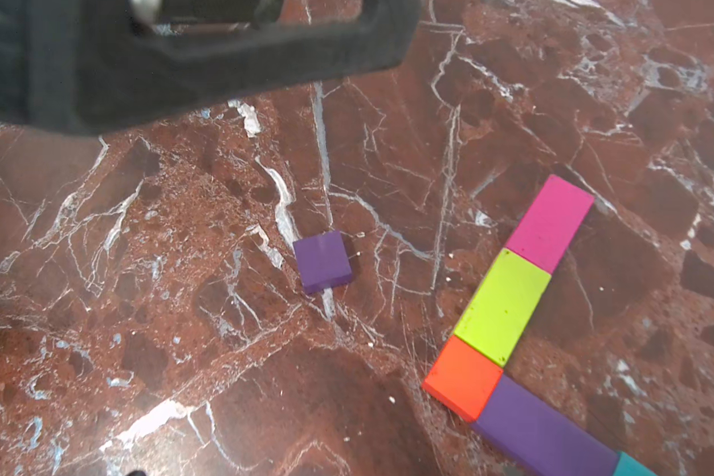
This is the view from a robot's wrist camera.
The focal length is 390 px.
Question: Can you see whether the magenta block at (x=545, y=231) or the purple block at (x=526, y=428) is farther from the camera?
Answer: the magenta block

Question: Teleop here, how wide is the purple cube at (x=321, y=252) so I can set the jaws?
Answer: 1.2 in

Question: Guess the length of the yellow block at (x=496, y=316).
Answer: 2.3 in

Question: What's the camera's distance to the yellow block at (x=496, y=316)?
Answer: 8.3 in

